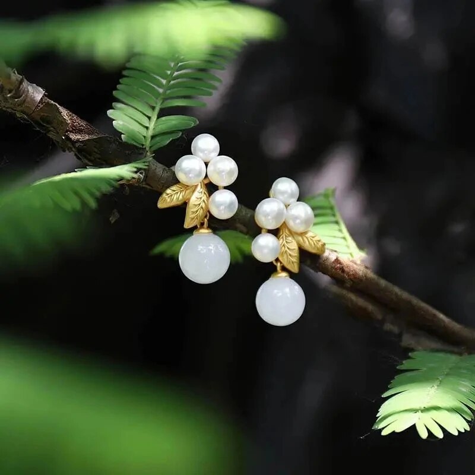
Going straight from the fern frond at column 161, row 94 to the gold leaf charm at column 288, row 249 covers 0.04m.
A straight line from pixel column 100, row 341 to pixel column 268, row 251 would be 0.09m long.
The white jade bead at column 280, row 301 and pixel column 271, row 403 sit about 0.08m from each other.
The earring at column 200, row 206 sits 0.15m from the camera.
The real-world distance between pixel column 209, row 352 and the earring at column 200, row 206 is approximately 0.09m.
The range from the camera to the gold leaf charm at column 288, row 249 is 0.16m.
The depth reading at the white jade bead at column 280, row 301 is 0.15m.
